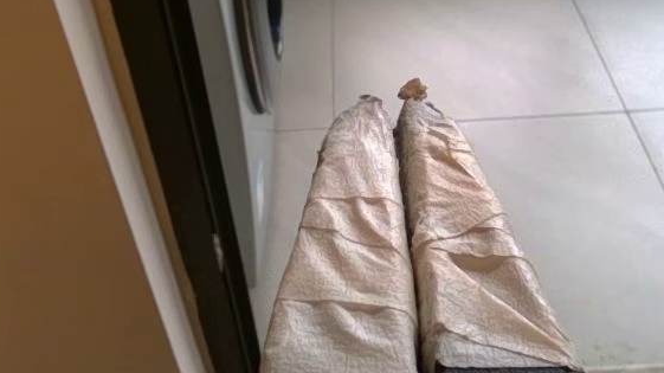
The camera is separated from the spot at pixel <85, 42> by 53 centimeters.
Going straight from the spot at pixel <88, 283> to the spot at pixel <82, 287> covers 1 centimeter.
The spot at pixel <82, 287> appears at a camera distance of 66 centimeters.
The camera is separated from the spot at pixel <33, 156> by 56 centimeters.
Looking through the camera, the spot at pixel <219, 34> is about 92 centimeters away.
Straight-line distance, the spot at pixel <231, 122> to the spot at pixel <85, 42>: 46 centimeters.
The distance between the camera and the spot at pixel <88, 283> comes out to 66 centimeters.
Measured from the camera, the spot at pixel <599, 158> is 155 centimeters away.
